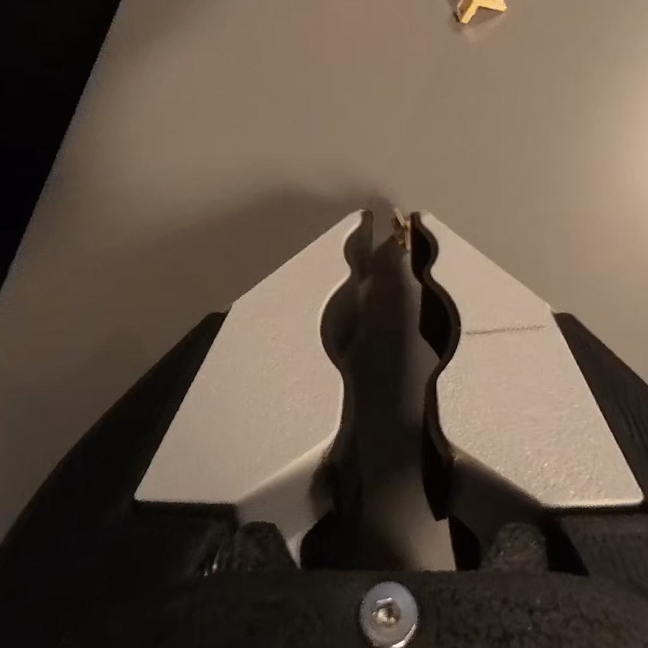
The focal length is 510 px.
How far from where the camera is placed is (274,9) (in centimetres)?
19.6

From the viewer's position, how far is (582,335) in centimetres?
8.6

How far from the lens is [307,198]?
0.562 feet

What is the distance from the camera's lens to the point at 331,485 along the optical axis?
0.077 metres

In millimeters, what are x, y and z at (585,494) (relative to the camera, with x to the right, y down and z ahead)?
(34, 21, 64)

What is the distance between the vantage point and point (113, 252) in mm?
183

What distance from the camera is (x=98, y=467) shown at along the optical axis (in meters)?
0.077

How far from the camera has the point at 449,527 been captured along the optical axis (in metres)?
0.137

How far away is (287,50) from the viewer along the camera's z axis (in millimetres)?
189

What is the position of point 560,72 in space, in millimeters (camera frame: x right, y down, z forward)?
(85, -90, 160)

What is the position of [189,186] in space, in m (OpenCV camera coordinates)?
(-0.046, -0.051, 0.183)

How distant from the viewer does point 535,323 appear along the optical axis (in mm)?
89
